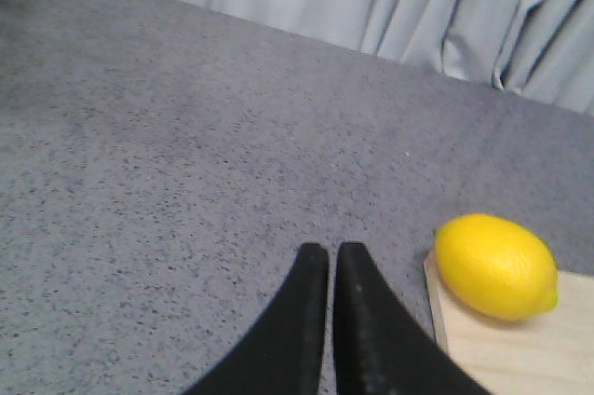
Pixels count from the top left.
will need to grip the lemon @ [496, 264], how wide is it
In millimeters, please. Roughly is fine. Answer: 77 millimeters
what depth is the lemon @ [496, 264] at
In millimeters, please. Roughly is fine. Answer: 355 millimeters
